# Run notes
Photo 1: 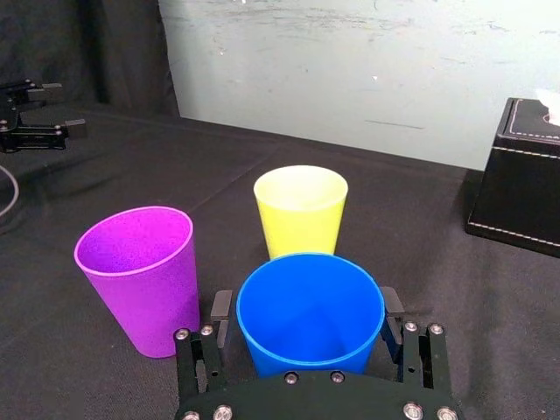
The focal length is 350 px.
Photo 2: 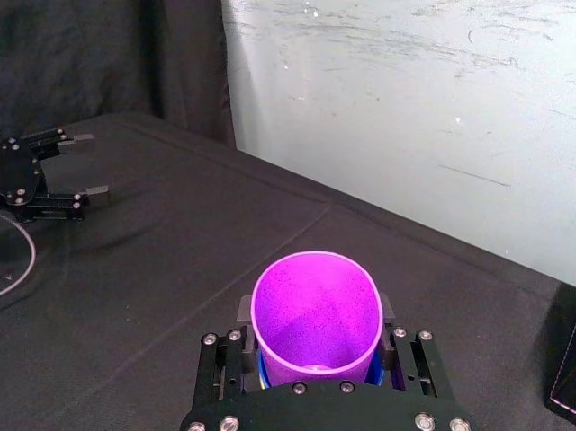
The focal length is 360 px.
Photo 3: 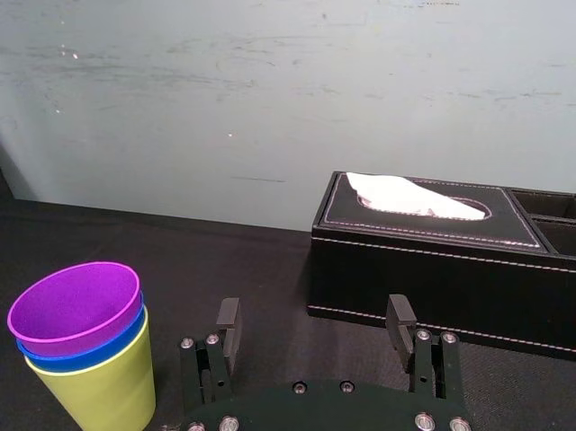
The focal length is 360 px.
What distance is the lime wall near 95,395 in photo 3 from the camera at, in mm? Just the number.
189

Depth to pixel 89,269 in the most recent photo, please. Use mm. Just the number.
217

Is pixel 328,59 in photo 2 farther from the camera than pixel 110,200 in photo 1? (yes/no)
yes

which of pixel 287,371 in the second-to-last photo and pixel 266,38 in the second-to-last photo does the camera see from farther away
pixel 266,38 in the second-to-last photo

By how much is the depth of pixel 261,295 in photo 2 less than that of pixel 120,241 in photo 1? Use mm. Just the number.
44

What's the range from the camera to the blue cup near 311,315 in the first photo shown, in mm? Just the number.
195

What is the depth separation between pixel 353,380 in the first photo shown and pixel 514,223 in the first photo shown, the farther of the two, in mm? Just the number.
172

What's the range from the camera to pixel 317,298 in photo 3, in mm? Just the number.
315

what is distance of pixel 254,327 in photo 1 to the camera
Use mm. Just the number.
174

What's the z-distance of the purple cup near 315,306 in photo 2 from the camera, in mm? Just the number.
191

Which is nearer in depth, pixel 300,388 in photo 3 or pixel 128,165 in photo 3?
pixel 300,388 in photo 3

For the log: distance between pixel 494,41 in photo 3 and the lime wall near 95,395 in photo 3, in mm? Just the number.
638

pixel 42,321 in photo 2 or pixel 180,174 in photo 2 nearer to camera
pixel 42,321 in photo 2

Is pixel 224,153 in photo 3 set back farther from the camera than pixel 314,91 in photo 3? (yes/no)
yes

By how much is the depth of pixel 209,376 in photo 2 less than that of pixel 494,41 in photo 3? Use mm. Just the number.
379

